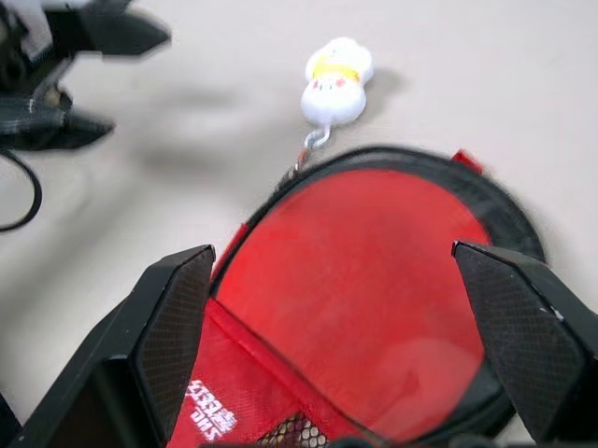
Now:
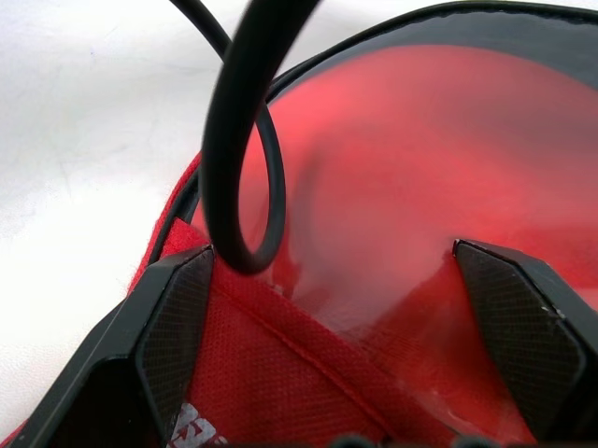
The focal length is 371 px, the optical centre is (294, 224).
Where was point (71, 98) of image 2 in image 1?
[153, 219]
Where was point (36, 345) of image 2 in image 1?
hidden
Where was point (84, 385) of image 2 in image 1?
on the gripper
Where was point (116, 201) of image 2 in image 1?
hidden
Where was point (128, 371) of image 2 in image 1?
on the gripper
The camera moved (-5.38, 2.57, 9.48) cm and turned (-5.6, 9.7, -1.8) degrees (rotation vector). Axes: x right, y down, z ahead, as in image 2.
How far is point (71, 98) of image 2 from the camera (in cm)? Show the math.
In image 1: (153, 219)
Lens distortion: small
Corrected for the turn = (153, 219) rotated by (5.6, -9.7, 1.8) degrees = (75, 175)
Shift in y = 175 − 98 = 77 px
Pixels from centre = 175 − 224 = -49 px
Depth = (focal length × move down − pixels from centre × move ahead) / shift = (371 × 2.57 − (-49) × 9.48) / 77 = (953.47 − (-464.52)) / 77 = 1417.99 / 77 = 18.4 cm
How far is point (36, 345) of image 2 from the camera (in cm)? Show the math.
In image 1: hidden, so can't triangulate
Depth ≈ 11.2 cm
